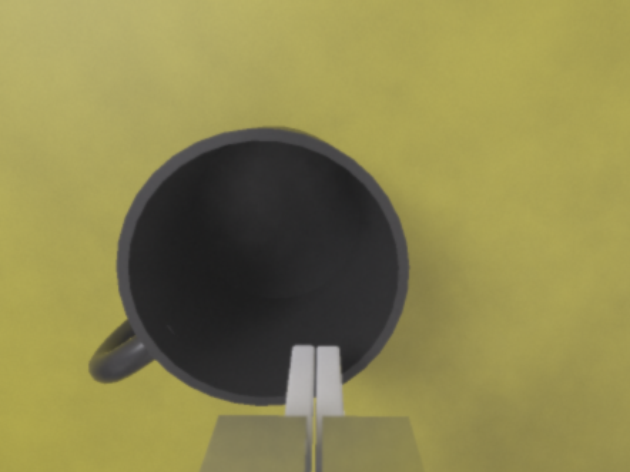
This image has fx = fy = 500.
Operator: gripper pushed 5 in where it points... still short of the mug? Yes or no?
Robot: No
Operator: Do you know how far the fingertips are from the point at (x=29, y=294)? A rough figure will do.
Robot: 6 in
Operator: How far should the hand move laterally to line up with the mug? A rough figure will do.
Robot: 1 in left
Operator: how much do we translate the arm in the plane perpendicular to the gripper's axis to target the point at (x=268, y=163)
A rough figure will do.
Robot: 1 in left, 2 in up
Operator: find the forward offset of the point at (x=268, y=163) from the fingertips along the tool axis
A rough figure will do.
Robot: 4 in
